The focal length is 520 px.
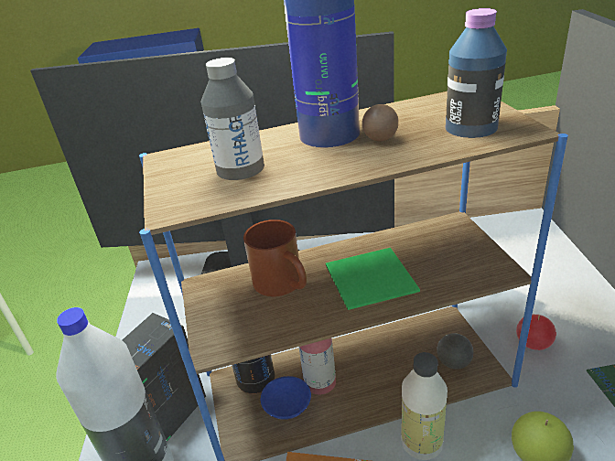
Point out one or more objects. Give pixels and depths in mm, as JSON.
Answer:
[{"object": "bottle", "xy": [476, 78], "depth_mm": 564}, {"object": "ball", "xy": [455, 350], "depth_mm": 821}]

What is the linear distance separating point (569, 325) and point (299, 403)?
0.491m

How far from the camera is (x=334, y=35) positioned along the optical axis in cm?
55.0

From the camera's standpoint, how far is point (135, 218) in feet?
3.386

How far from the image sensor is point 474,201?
1.192m

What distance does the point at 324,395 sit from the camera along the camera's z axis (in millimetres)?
833

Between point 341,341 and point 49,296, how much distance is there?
204.4 centimetres

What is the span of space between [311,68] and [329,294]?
1.008ft

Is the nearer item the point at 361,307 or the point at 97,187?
the point at 361,307

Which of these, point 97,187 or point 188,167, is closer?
point 188,167

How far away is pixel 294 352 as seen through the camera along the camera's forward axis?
35.98 inches

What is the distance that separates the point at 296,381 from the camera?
2.748ft

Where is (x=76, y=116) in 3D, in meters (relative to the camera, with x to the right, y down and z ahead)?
(-0.414, -0.204, 0.911)

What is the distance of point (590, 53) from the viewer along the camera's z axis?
955 mm

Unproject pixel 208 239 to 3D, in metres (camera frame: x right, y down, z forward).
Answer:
(-0.204, 0.018, 1.055)

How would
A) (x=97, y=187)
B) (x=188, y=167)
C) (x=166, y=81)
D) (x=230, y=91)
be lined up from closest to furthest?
(x=230, y=91)
(x=188, y=167)
(x=166, y=81)
(x=97, y=187)

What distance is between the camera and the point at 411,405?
26.77 inches

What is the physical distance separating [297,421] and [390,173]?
0.443 meters
